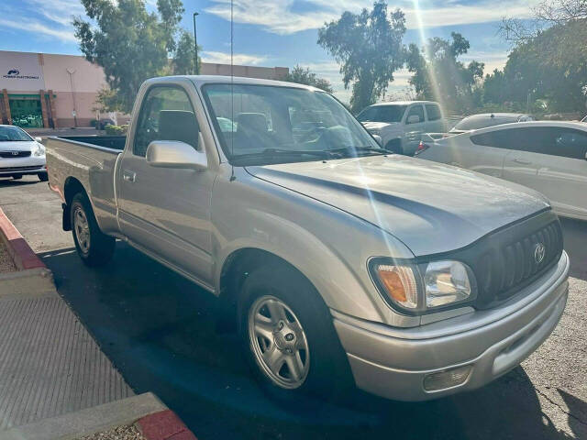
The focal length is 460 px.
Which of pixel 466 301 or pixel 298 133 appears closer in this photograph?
pixel 466 301

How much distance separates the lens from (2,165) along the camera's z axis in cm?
1123

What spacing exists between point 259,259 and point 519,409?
1.79 meters

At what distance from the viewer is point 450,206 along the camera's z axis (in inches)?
92.8

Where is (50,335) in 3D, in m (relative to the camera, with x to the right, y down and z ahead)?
(-1.82, 0.87, 3.43)

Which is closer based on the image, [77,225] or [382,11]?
[77,225]

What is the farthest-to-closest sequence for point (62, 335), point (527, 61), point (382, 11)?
point (382, 11) > point (527, 61) > point (62, 335)

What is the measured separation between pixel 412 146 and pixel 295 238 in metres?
10.7

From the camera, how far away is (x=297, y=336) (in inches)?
96.5

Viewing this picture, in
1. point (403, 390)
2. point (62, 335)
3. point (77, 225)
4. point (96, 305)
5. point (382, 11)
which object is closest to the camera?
point (403, 390)

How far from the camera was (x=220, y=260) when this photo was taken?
2.88 metres

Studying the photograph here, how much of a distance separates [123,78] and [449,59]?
31.2m

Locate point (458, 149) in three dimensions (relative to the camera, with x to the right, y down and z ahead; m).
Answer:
(2.84, -1.21, 7.89)

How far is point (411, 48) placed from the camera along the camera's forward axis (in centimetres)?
3406

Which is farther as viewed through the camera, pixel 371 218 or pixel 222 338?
pixel 222 338

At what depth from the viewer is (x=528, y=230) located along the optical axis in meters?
2.48

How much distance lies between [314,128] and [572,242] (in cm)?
444

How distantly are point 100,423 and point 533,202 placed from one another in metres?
2.72

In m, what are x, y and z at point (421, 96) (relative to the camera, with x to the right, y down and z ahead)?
(11.54, -11.13, 41.31)

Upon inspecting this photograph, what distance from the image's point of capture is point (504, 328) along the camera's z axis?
7.14ft

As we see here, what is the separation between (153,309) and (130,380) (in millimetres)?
1136

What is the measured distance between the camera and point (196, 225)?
10.2 feet

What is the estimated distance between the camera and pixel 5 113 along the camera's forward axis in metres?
44.0
